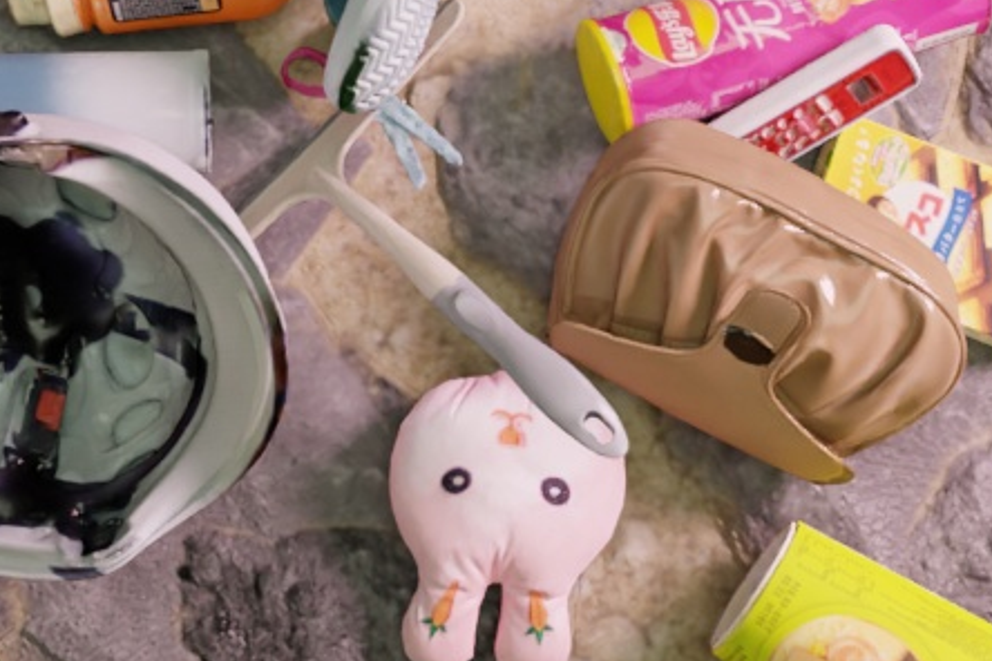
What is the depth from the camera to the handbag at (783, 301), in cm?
103.3
